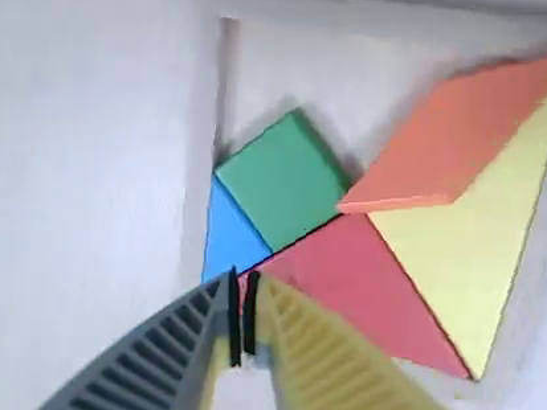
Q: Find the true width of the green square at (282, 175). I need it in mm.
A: 37 mm
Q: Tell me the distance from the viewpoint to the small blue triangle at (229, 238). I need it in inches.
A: Looks like 8.4 in.
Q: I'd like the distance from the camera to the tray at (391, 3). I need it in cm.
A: The camera is 17.7 cm from the tray at (391, 3).
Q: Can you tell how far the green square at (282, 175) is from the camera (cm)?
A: Roughly 19.8 cm.
